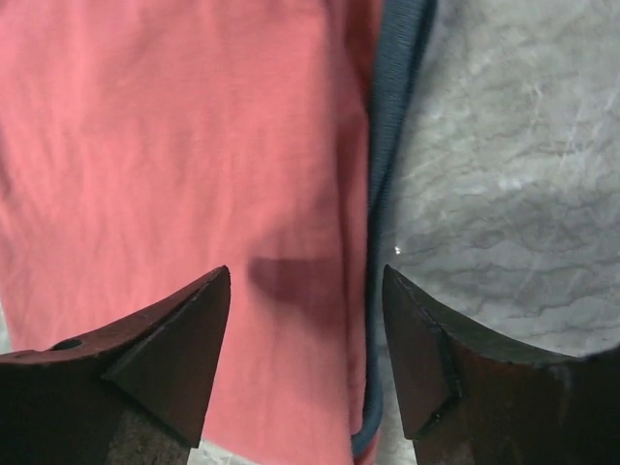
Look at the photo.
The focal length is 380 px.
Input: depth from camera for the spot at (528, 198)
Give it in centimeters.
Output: Approximately 13.1 cm
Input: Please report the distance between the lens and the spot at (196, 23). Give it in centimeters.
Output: Approximately 13.0 cm
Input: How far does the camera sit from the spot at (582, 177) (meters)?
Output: Approximately 0.123 m
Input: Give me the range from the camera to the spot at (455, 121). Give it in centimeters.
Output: Approximately 13.5 cm
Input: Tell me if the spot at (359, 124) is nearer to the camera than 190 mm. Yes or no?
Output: Yes
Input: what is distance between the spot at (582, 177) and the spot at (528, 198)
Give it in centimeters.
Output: Approximately 1.7 cm
